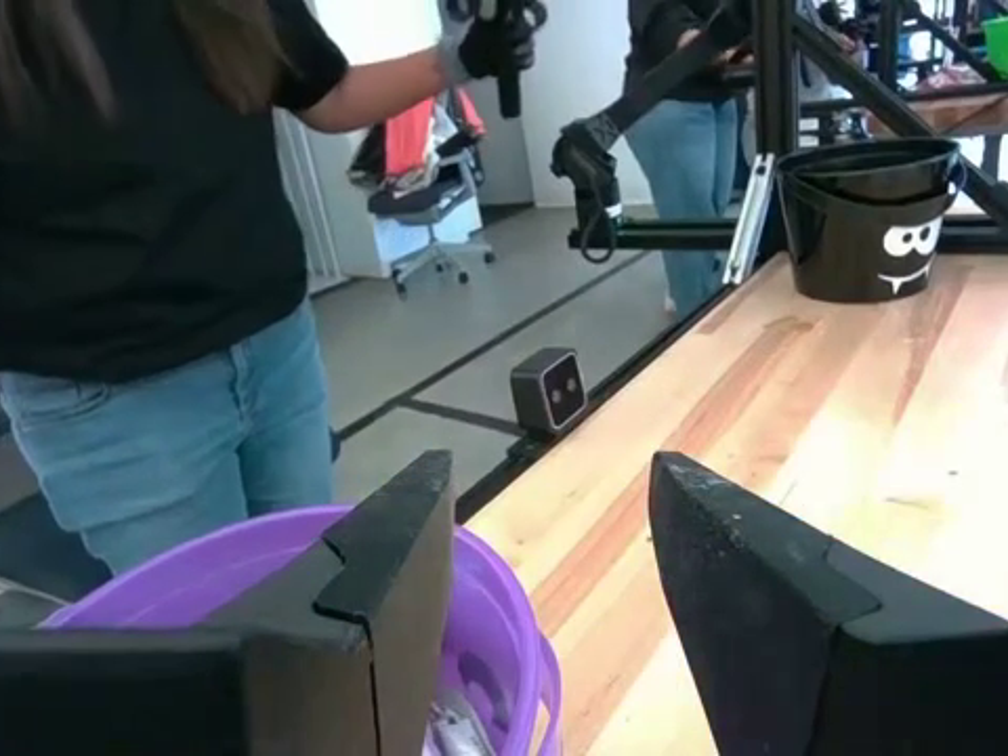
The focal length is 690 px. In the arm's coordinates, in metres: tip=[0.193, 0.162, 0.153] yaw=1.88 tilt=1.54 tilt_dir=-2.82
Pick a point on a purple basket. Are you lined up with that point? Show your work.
Purple basket: at (160, 597)
Where the gripper would land, going straight down: below the picture
Error right in the picture ≈ -0.132 m
Error up in the picture ≈ 0.077 m
Picture right, in the arm's axes = (cos(yaw), sin(yaw)) = (cos(1.88), sin(1.88)) = (-0.304, 0.953)
Picture up, in the arm's axes = (-sin(yaw), cos(yaw)) = (-0.953, -0.304)
Move = error right × picture right + error up × picture up = -0.132 × (-0.304, 0.953) + 0.077 × (-0.953, -0.304) = (-0.033, -0.149) m
New position = tip + move = (0.193, 0.162) + (-0.033, -0.149) = (0.160, 0.013) m
Length of the move = √((-0.033)² + (-0.149)²) = 0.153 m
Lined up (within 0.02 m)? 0.153 ≥ 0.02, so no
